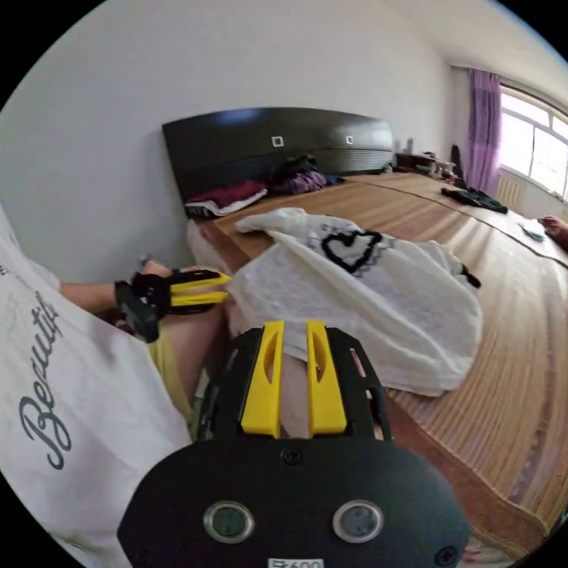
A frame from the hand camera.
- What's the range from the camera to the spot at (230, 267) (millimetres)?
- About 860 mm from the camera.
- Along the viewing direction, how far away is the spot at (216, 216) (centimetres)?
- The spot at (216, 216) sits about 141.8 cm away.
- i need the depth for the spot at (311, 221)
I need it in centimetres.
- It's roughly 93.4 cm from the lens.
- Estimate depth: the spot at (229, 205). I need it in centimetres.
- Roughly 140.9 cm from the viewpoint.
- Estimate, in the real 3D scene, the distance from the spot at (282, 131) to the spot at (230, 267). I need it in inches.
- I get 78.7 in.
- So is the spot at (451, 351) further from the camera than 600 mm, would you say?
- no
